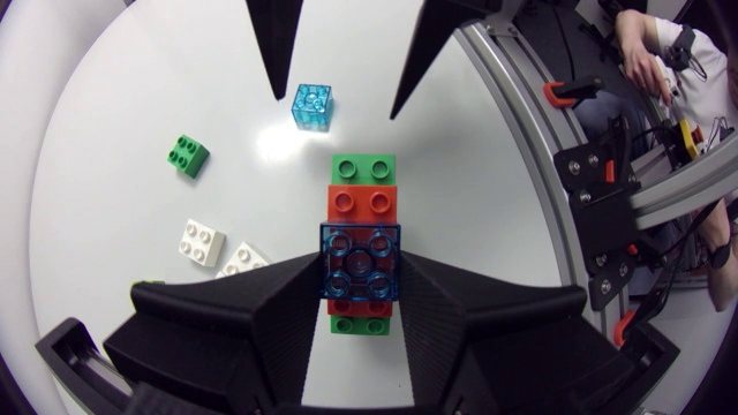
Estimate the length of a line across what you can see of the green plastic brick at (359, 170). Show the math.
True size ≈ 3.0 cm
Opposite edges: (332, 170), (394, 170)
Apparent size = 394 - 332 = 62 px
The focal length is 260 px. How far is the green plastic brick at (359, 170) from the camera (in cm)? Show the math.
Distance from the camera = focal length * true size / apparent size = 260 * 3.0 / 62 = 12.6 cm
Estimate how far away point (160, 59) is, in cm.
27.9
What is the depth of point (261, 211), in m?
0.213
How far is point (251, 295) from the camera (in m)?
0.046
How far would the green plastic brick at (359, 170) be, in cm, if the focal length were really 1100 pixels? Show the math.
Distance from the camera = focal length * true size / apparent size = 1100 * 3.0 / 62 = 53.2 cm
